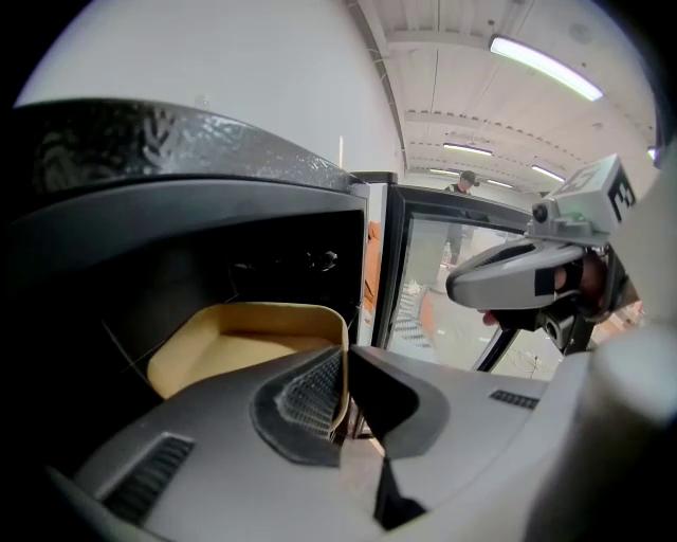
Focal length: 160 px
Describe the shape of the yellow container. It is roughly rectangular with rounded corners.
How far are point [322, 140] and the yellow container at [238, 342] from each other, in inches? Leave out the unit. 33.3
If you measured from the camera, would point [386, 223] or the yellow container at [238, 342] be closer? yellow container at [238, 342]
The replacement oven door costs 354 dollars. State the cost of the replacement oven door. The replacement oven door costs 354 dollars.
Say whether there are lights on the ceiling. Yes, there are.
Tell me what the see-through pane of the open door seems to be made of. The pane seems to be made of glass.
